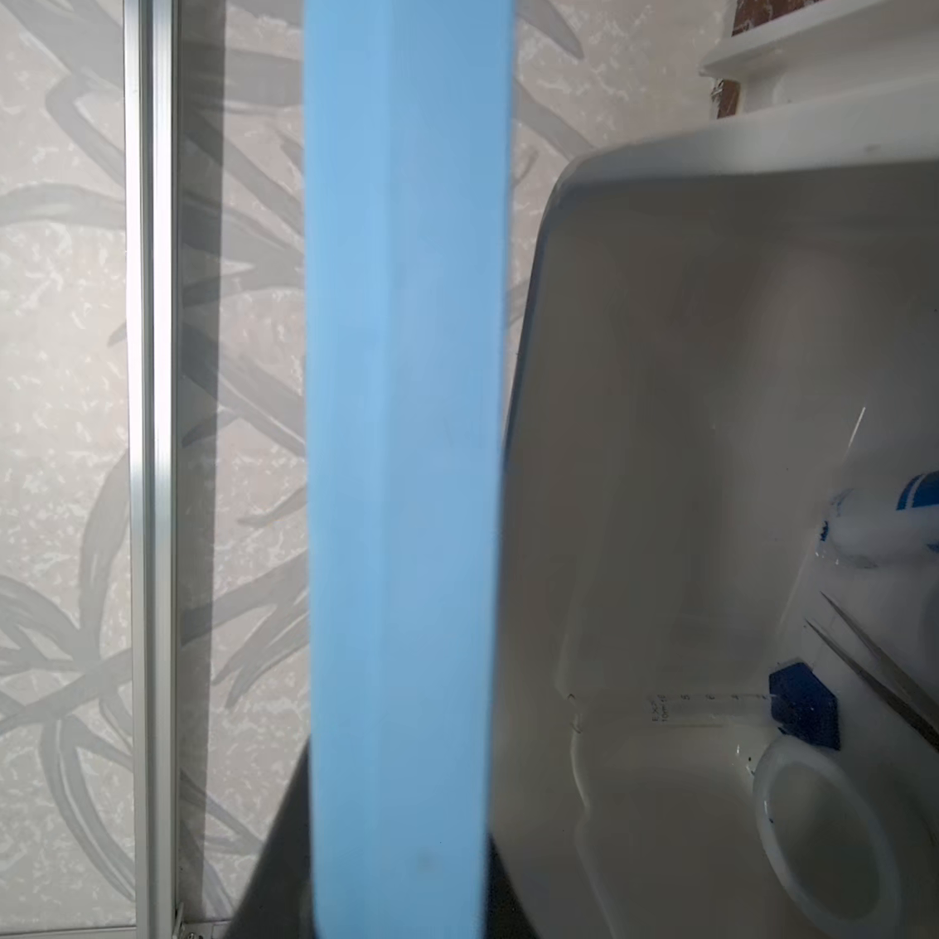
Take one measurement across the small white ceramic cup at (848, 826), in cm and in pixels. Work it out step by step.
True size ≈ 6.6 cm
Endpoints: (782, 884), (893, 789)
Size in pixels = √((893 − 782)² + (884 − 789)²) = 146 px
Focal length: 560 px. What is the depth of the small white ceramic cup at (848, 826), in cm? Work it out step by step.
Distance from the camera = focal length × true size ÷ size in pixels = 560 × 6.6 ÷ 146 = 25.3 cm
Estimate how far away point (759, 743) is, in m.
0.322
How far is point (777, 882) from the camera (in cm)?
28.4
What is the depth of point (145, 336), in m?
0.380
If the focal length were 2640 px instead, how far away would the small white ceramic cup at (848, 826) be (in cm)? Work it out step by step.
Distance from the camera = focal length × true size ÷ size in pixels = 2640 × 6.6 ÷ 146 = 119.3 cm
